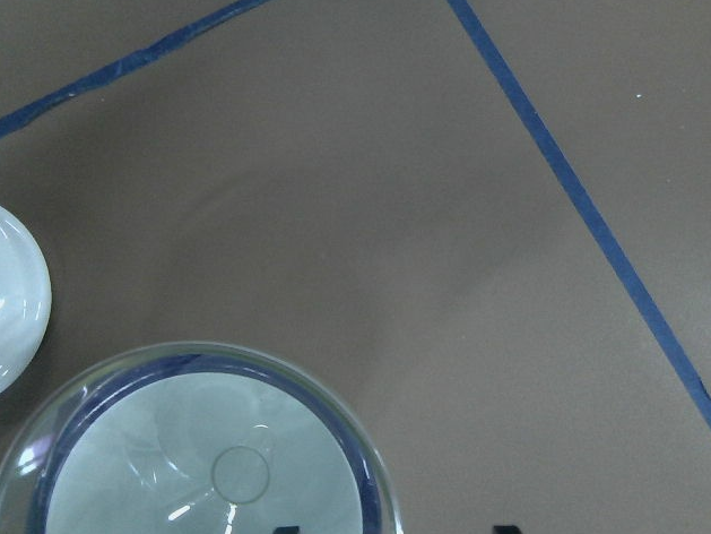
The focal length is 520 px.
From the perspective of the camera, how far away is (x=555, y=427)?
26.8 cm

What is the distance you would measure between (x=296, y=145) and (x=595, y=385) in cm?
20.0

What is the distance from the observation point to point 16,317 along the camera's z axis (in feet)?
0.83

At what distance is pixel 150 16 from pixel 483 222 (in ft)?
0.69

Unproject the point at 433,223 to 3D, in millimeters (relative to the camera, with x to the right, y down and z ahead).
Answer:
(41, -23, 277)

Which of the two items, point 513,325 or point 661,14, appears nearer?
point 513,325

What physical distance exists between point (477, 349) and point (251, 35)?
20.6cm

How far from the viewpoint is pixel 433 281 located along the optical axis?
27.3 cm

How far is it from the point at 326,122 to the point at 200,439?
16.8cm

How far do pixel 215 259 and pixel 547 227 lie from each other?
175mm

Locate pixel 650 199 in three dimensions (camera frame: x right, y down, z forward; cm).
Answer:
(16.0, -3.6, 28.3)

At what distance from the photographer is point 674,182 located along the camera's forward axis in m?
0.28

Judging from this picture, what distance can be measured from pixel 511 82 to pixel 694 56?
0.11 meters

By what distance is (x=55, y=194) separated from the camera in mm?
270

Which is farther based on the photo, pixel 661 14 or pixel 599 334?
pixel 661 14

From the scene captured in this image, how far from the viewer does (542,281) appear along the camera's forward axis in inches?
10.85

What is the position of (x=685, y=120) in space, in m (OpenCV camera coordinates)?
(0.183, -0.081, 0.289)

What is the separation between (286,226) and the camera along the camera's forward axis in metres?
0.27

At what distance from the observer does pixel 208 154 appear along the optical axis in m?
0.28

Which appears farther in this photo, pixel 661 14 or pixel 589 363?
pixel 661 14

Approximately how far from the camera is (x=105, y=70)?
0.28 m
